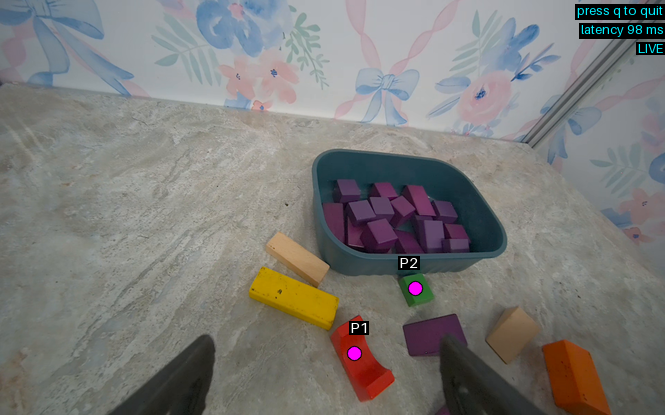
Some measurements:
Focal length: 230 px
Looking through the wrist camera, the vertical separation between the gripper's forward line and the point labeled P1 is 12.4 centimetres down.
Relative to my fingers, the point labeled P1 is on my right.
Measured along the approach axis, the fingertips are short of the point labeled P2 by 14.3 centimetres.
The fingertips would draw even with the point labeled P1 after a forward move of 7.7 centimetres.
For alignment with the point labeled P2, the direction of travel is right.
